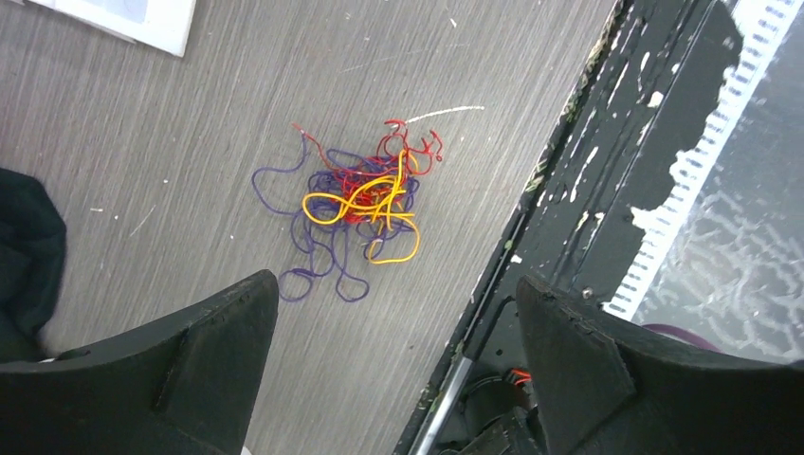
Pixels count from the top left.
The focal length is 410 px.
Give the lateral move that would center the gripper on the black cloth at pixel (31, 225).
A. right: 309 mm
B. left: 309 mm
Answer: B
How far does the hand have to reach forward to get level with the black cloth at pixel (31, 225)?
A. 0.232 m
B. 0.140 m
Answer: B
